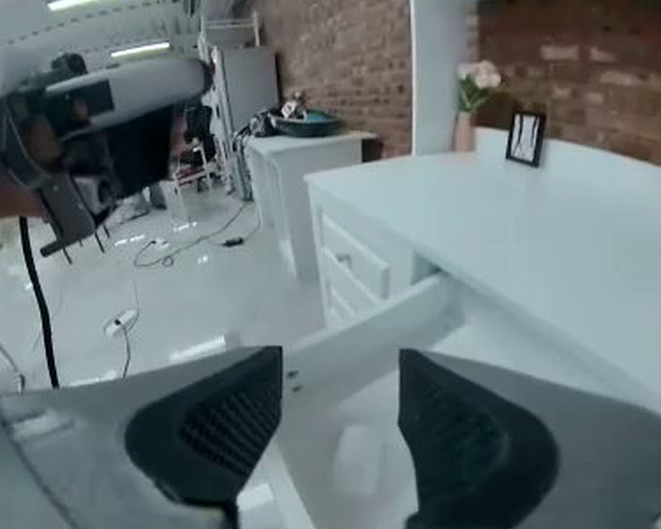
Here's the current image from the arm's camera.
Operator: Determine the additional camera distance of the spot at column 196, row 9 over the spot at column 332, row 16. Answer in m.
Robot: Approximately 1.54 m.
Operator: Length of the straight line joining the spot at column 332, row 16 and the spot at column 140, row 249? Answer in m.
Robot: About 2.54 m, straight-line.
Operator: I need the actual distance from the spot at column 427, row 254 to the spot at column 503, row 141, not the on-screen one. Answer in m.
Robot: My estimate is 0.65 m.
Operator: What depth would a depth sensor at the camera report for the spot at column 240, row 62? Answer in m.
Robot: Roughly 2.07 m from the viewpoint.
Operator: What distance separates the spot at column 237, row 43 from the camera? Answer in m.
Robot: Maybe 2.66 m.
